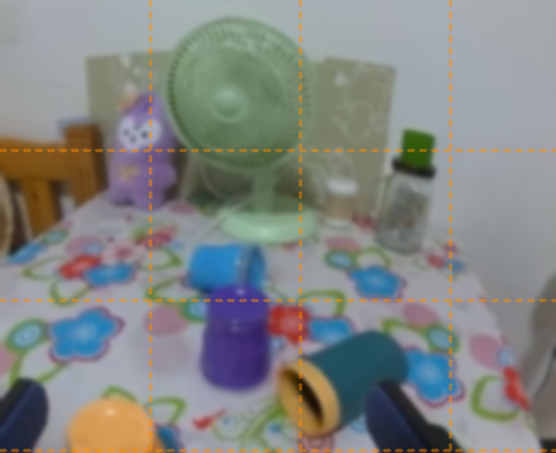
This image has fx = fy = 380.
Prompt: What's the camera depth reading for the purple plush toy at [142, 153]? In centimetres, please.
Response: ~64.8 cm

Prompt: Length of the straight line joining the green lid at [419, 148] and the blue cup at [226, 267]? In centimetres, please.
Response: ~34.5 cm

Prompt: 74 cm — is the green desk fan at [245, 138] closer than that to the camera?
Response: yep

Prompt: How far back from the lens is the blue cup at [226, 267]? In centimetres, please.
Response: ~41.8 cm

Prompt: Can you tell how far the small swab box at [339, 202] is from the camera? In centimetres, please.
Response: ~65.7 cm

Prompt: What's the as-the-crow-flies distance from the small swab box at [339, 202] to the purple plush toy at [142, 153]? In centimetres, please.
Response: ~35.7 cm

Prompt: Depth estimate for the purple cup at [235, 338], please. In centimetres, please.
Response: ~29.9 cm

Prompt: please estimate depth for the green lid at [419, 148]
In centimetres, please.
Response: ~54.8 cm

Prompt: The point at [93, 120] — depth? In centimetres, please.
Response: ~73.2 cm

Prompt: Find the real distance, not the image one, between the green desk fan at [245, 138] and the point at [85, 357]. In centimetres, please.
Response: ~33.4 cm

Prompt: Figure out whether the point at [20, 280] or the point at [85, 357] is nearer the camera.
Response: the point at [85, 357]

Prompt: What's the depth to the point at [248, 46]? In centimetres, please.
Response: ~45.6 cm

